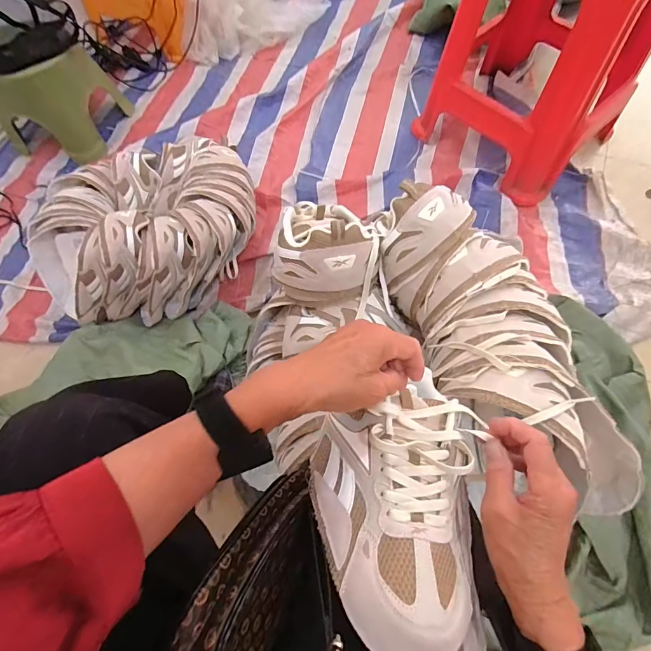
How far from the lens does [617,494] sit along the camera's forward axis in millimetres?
424

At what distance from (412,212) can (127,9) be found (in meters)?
1.58

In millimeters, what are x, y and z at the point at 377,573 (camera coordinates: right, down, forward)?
(38, 181, 277)

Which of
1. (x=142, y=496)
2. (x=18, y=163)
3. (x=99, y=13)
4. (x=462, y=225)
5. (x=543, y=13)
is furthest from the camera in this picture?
(x=99, y=13)

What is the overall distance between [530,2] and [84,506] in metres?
1.42

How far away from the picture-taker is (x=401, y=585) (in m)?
0.27

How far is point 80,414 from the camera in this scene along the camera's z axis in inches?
13.03

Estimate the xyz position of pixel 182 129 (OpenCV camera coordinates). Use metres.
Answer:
(-0.415, -0.571, 1.107)

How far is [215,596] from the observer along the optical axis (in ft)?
0.93

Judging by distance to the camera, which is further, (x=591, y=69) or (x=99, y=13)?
(x=99, y=13)

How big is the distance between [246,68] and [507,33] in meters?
0.80

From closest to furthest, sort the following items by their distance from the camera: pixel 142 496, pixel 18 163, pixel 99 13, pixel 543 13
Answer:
pixel 142 496
pixel 543 13
pixel 18 163
pixel 99 13

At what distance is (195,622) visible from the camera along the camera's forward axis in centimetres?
26.9

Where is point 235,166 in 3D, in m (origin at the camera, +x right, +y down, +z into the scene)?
(-0.201, -0.355, 0.852)

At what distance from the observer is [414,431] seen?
0.34 m

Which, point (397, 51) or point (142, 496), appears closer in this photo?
point (142, 496)

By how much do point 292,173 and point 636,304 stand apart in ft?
2.94

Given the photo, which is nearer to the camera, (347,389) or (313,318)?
(347,389)

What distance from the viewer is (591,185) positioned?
97.8 cm

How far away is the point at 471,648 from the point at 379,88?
1.33 m

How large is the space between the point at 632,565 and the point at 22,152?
5.834ft

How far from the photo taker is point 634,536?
0.61 metres

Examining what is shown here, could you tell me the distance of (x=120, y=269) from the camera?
757 millimetres
